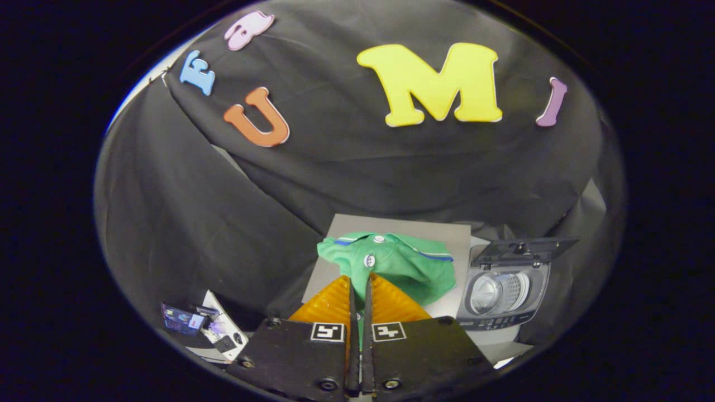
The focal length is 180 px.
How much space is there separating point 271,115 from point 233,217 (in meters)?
0.66

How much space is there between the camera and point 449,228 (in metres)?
0.37

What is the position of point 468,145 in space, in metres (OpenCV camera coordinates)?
(0.355, -0.225, 0.499)

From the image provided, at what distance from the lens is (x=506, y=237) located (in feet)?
3.26

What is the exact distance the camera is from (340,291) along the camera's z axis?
4.30 inches

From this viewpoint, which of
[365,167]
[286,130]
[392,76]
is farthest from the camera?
[365,167]

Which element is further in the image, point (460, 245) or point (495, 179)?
point (495, 179)

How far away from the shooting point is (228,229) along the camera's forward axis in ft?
2.52

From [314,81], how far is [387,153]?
0.38 m

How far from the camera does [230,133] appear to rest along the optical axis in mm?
578

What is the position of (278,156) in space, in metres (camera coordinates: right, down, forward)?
(-0.370, -0.240, 0.705)

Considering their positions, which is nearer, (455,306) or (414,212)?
(455,306)

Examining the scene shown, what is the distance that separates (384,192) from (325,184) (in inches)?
11.29

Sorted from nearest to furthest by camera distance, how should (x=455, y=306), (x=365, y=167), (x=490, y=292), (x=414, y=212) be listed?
(x=455, y=306) → (x=490, y=292) → (x=365, y=167) → (x=414, y=212)

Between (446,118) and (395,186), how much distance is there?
434mm

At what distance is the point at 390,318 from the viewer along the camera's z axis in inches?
3.05

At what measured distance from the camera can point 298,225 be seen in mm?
1201

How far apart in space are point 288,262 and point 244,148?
0.92m

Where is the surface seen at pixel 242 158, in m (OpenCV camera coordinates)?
(-0.618, -0.263, 0.743)

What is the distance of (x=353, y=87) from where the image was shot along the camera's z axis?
387 mm

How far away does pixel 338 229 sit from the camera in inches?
18.02

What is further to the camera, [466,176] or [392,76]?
[466,176]

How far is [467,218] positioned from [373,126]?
920mm
